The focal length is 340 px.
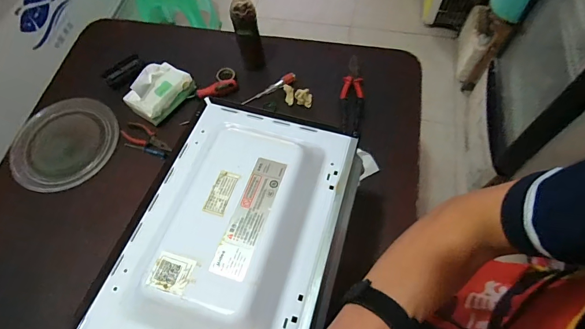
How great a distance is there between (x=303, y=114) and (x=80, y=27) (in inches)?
48.28

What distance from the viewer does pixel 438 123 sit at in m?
1.70

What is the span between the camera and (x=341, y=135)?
0.47 m

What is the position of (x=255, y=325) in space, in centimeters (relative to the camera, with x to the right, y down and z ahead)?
(-3.6, 15.8, 33.1)

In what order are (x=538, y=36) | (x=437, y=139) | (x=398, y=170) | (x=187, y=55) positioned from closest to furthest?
(x=398, y=170), (x=187, y=55), (x=538, y=36), (x=437, y=139)

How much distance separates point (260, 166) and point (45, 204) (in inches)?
27.11

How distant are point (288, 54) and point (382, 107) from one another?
0.28 metres

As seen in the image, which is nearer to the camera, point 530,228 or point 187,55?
point 530,228

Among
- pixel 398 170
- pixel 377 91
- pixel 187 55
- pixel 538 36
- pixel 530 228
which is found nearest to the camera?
pixel 530 228

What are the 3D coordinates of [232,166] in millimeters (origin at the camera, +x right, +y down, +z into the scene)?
(-73, 2, 414)

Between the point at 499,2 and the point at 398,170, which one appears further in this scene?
the point at 499,2

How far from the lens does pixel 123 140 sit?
0.82 m

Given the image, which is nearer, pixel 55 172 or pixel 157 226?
pixel 157 226

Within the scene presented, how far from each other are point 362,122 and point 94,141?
2.181 ft

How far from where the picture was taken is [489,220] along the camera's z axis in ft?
0.99

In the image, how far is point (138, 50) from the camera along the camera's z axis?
3.109ft

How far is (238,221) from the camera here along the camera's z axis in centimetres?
37.3

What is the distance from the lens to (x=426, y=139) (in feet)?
5.39

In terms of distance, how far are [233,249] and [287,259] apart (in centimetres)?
5.8

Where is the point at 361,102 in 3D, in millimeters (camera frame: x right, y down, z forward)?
(169, -150, 820)

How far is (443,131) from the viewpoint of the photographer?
167.9 cm

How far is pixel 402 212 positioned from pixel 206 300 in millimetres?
483

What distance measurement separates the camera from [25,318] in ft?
2.33
